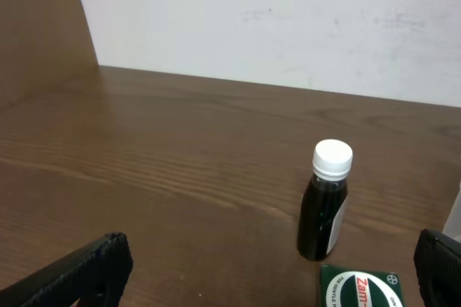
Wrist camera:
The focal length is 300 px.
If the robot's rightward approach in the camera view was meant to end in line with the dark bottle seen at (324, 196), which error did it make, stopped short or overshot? Stopped short
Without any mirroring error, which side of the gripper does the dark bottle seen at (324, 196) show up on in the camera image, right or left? Right
